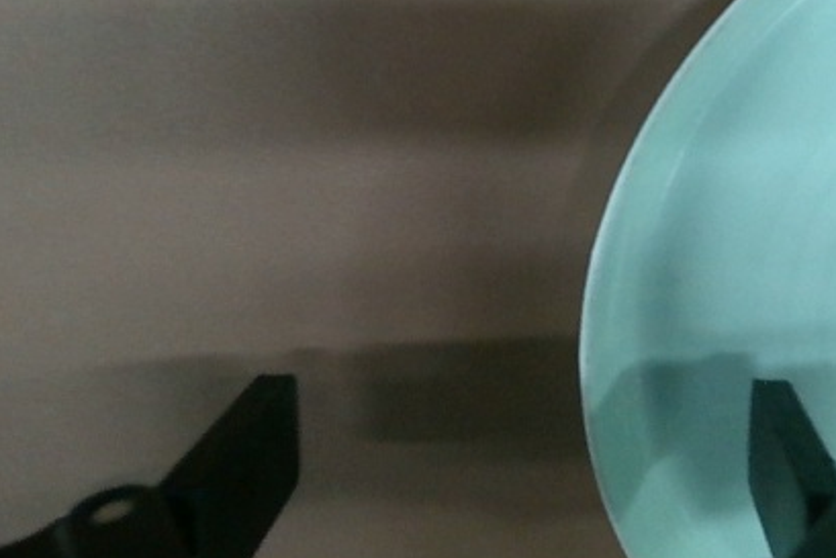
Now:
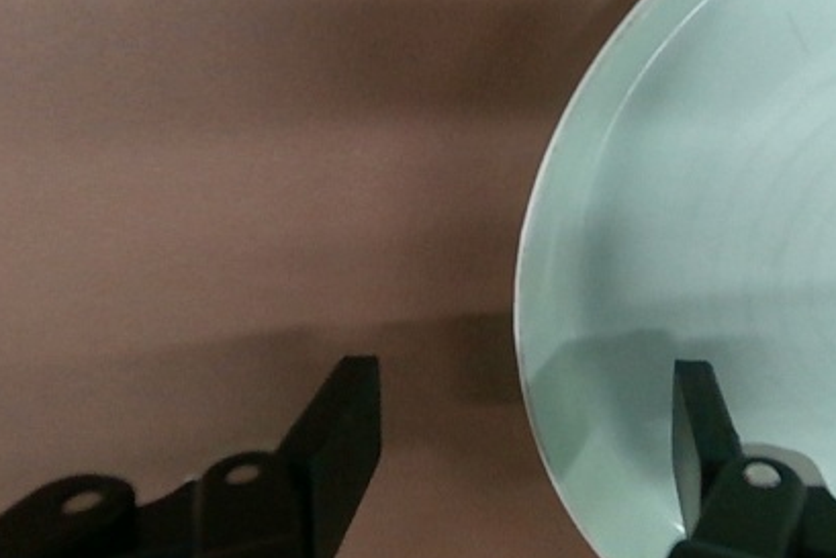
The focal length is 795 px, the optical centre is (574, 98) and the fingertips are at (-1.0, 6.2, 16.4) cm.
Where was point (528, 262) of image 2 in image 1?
[598, 281]
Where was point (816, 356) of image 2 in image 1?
out of view
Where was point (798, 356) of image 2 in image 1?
out of view
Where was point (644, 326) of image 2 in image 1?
[715, 351]
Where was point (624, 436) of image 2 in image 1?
[689, 468]
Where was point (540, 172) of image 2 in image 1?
[616, 185]
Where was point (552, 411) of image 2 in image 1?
[616, 440]
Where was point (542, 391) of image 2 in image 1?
[607, 418]
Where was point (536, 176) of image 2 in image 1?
[611, 190]
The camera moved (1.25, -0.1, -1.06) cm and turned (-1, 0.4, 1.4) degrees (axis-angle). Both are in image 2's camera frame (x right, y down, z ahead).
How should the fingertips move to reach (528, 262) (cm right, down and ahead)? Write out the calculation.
In image 1: (598, 281)
Lens distortion: small
Corrected for the turn = (598, 281) rotated by (1, -0.4, -1.4) degrees = (597, 266)
Parallax in x = 597 − 528 = 69 px
Pixels from centre = 597 − 574 = 23 px
Depth = (focal length × move right − pixels from centre × move ahead) ÷ parallax = (795 × 1.25 − 23 × (-1.06)) ÷ 69 = (993.75 − (-24.38)) ÷ 69 = 1018.13 ÷ 69 = 14.8 cm
Right of the camera = (x − centre x) × depth ÷ focal length = (528 − 574) × 14.8 ÷ 795 = -0.9 cm
Down from the camera = (y − centre y) × depth ÷ focal length = (262 − 98) × 14.8 ÷ 795 = 3.1 cm
From the fingertips = (right, down, depth) − fingertips = (-0.9, 3.1, 14.8) − (-1.0, 6.2, 16.4) = (0.1, -3.1, -1.6) cm
Would the fingertips close on that exact spot? no
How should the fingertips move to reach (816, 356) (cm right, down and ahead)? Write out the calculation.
In image 1: out of view, so can't triangulate
Depth ≈ 17.1 cm
Right of the camera = (x − centre x) × depth ÷ focal length = (816 − 574) × 17.1 ÷ 795 = 5.2 cm
Down from the camera = (y − centre y) × depth ÷ focal length = (356 − 98) × 17.1 ÷ 795 = 5.5 cm
From the fingertips = (right, down, depth) − fingertips = (5.2, 5.5, 17.1) − (-1.0, 6.2, 16.4) = (6.2, -0.7, 0.7) cm
Would the fingertips close on that exact spot? no
